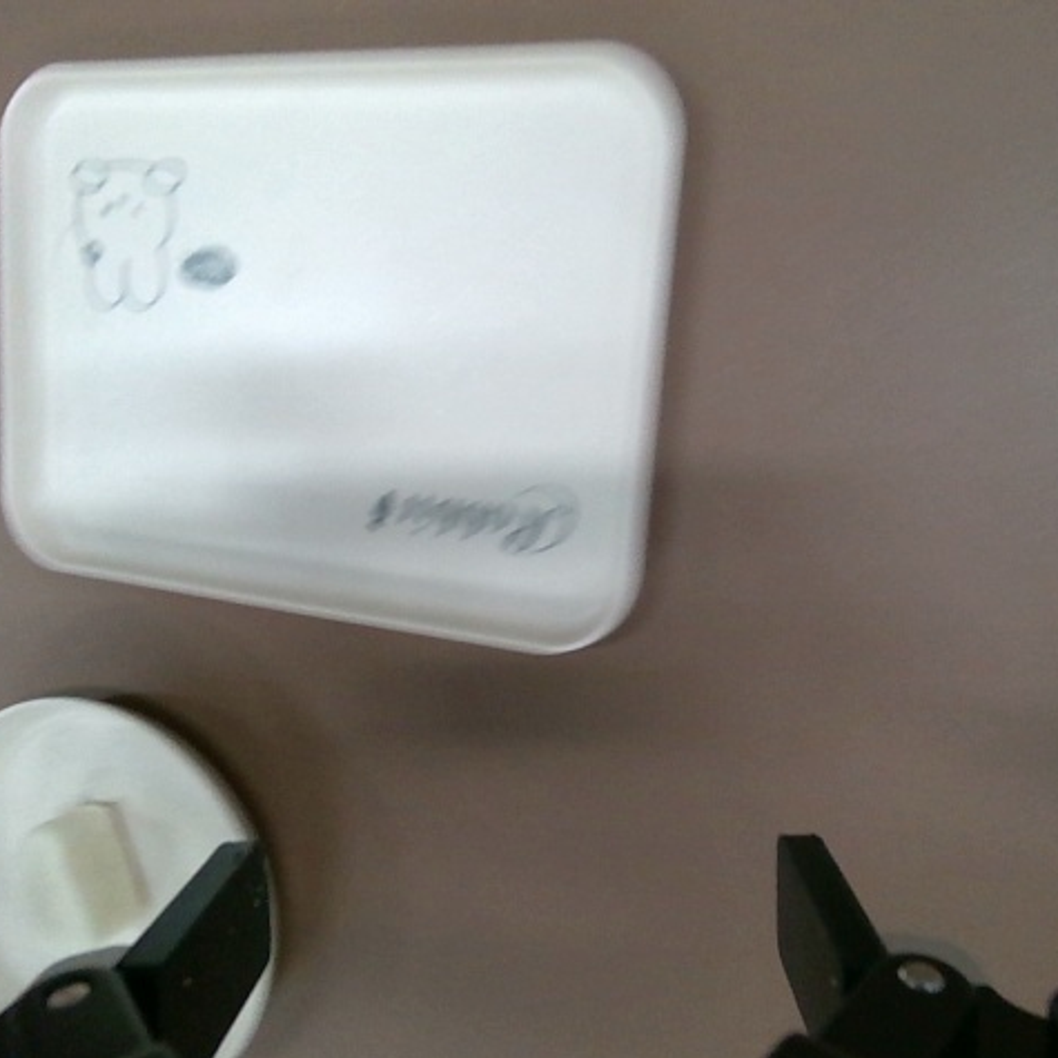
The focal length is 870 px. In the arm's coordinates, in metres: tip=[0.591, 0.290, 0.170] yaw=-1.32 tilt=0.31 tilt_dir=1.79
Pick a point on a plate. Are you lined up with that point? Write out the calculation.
Plate: pixel (341, 335)
Spot straight below the gripper: (686, 650)
Offset right in the image ≈ -0.138 m
Offset up in the image ≈ 0.123 m
Image right, in the arm's axes = (cos(yaw), sin(yaw)) = (cos(-1.32), sin(-1.32)) = (0.248, -0.969)
Image up, in the arm's axes = (-sin(yaw), cos(yaw)) = (0.969, 0.248)
Move = offset right × image right + offset up × image up = -0.138 × (0.248, -0.969) + 0.123 × (0.969, 0.248) = (0.085, 0.164) m
Target = tip + move = (0.591, 0.290) + (0.085, 0.164) = (0.676, 0.454) m
Distance to move = √(0.085² + 0.164²) = 0.185 m
Lined up (within 0.02 m)? 0.185 ≥ 0.02, so no
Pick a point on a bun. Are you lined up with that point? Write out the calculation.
Bun: pixel (83, 860)
Spot straight below the gripper: (686, 650)
Offset right in the image ≈ -0.279 m
Offset up in the image ≈ -0.110 m
Image right, in the arm's axes = (cos(yaw), sin(yaw)) = (cos(-1.32), sin(-1.32)) = (0.248, -0.969)
Image up, in the arm's axes = (-sin(yaw), cos(yaw)) = (0.969, 0.248)
Move = offset right × image right + offset up × image up = -0.279 × (0.248, -0.969) + (-0.110) × (0.969, 0.248) = (-0.176, 0.243) m
Target = tip + move = (0.591, 0.290) + (-0.176, 0.243) = (0.415, 0.533) m
Distance to move = √((-0.176)² + 0.243²) = 0.300 m
Lined up (within 0.02 m)? 0.300 ≥ 0.02, so no
